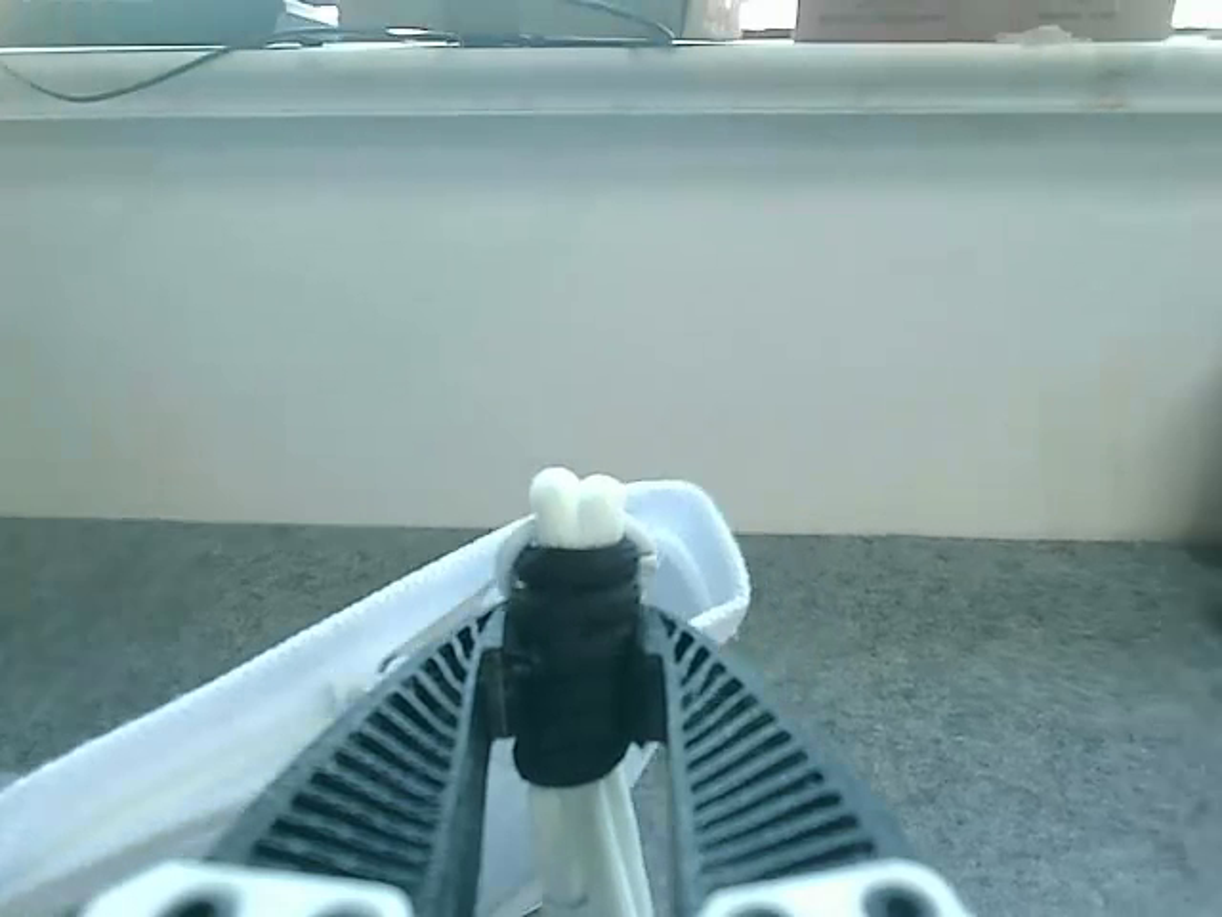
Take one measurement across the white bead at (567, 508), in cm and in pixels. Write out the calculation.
Physical size ≈ 1.2 cm
Opposite edges: (531, 508), (625, 508)
Size in pixels = 625 - 531 = 94 px
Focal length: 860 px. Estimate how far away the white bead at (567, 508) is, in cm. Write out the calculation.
Distance from the camera = focal length × physical size / size in pixels = 860 × 1.2 / 94 = 11.0 cm
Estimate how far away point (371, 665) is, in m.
0.125
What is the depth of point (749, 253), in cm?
46.4
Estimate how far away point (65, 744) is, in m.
0.385
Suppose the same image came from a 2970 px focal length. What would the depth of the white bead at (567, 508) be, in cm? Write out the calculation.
Distance from the camera = focal length × physical size / size in pixels = 2970 × 1.2 / 94 = 37.9 cm
